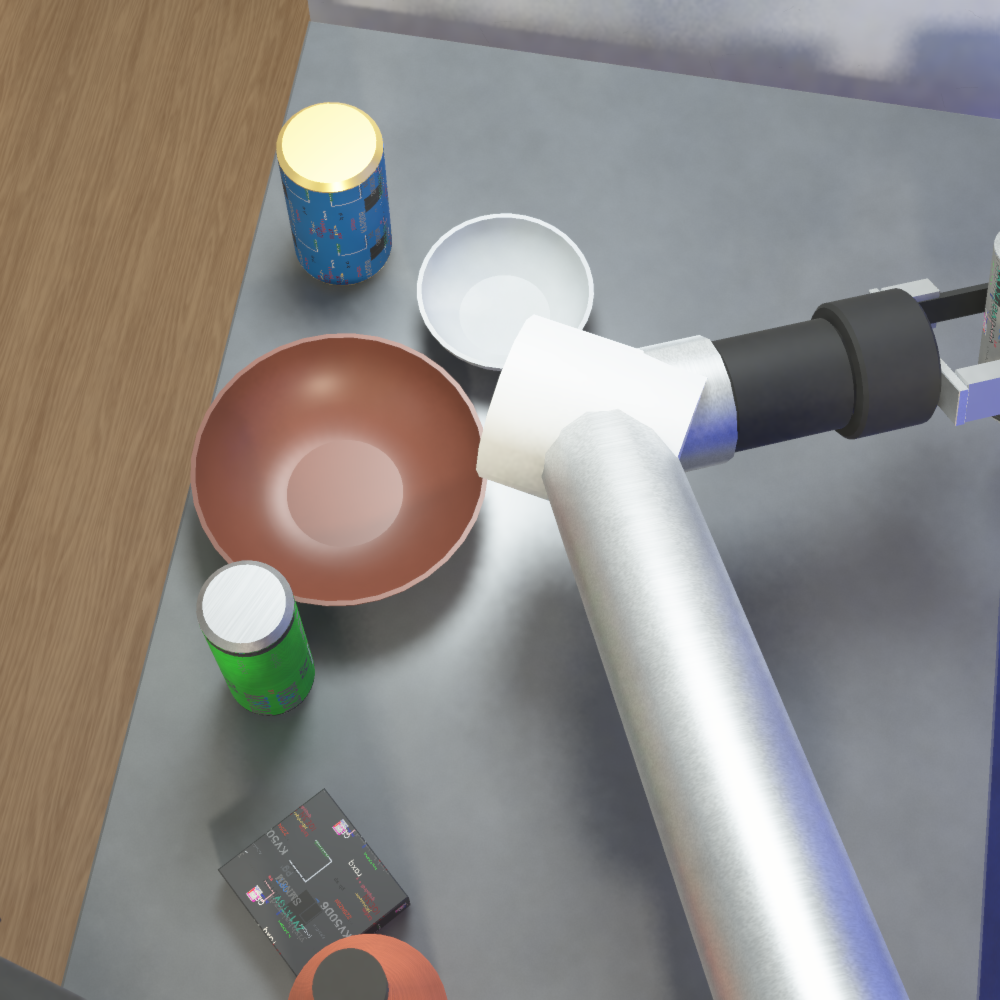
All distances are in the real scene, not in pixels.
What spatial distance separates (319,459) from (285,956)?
31.6 cm

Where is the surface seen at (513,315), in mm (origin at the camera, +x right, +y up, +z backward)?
(9, 123, -1147)

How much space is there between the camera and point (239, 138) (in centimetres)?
220.2

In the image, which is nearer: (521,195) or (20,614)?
(521,195)

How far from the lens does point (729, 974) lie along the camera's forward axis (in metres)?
0.666

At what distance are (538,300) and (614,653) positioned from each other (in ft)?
1.343

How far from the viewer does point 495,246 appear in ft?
3.779

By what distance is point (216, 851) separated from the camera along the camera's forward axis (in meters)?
1.012

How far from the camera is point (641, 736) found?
0.761 m

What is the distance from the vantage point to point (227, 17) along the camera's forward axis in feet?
7.466

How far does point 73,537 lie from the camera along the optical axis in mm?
1989

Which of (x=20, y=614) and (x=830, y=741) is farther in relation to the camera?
(x=20, y=614)

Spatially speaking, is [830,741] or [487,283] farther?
[487,283]

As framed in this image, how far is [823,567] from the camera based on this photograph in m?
1.084

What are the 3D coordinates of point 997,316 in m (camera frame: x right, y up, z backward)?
(0.283, 0.104, -0.978)

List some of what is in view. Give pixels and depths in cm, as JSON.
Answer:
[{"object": "bowl", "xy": [500, 285], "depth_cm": 115.6}]

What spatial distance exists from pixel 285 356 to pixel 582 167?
26.2 cm
